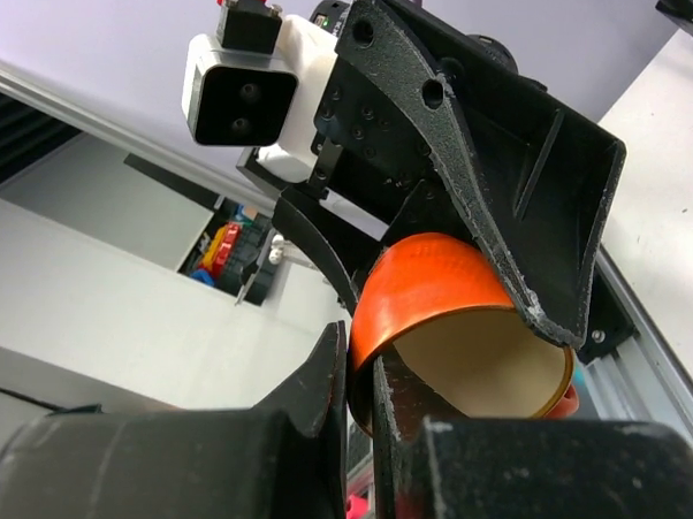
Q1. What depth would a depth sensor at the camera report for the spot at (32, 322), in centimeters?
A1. 251.6

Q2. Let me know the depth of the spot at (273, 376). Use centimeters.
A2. 276.8

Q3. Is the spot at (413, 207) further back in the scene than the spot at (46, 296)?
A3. no

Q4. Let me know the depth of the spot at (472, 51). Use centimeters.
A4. 14.5

